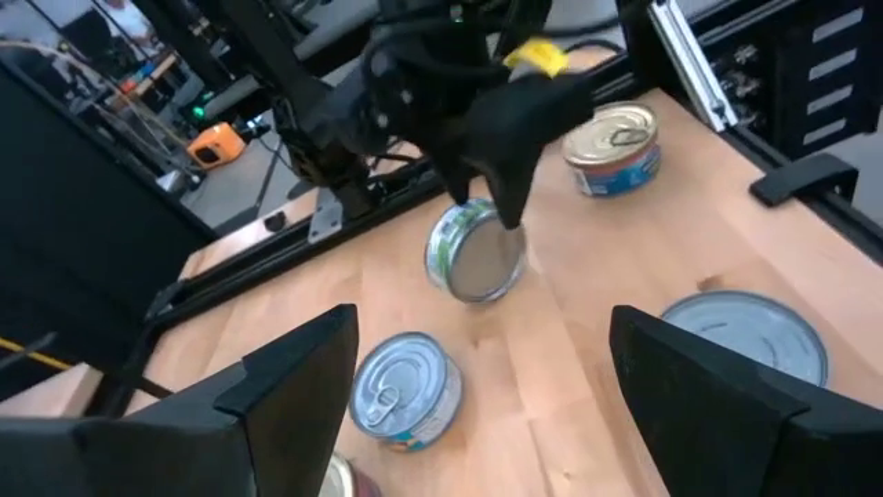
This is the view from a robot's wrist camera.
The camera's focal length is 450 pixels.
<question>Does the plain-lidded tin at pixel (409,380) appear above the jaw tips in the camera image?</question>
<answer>no</answer>
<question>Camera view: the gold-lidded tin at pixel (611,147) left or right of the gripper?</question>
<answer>right</answer>
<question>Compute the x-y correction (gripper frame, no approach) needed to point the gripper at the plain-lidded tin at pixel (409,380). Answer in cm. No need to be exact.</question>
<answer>4 cm left, 15 cm down</answer>
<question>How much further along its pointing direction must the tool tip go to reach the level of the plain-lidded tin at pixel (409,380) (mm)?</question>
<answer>189 mm</answer>
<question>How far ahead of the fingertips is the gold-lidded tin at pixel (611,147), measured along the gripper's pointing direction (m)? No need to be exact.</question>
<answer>0.30 m</answer>
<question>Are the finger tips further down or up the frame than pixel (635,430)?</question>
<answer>up</answer>
